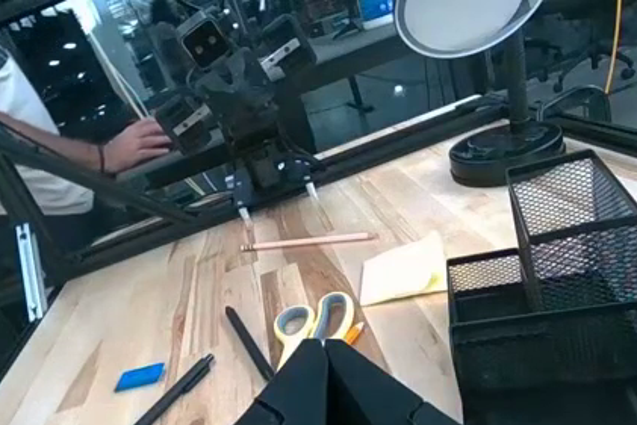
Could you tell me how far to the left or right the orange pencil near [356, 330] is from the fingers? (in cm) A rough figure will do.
Right 5 centimetres
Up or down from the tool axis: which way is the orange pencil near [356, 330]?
Down
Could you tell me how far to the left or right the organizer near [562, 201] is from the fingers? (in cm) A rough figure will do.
Right 17 centimetres
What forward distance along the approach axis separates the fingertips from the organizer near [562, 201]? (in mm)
~216 millimetres
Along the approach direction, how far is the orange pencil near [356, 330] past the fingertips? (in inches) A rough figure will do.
~10 inches
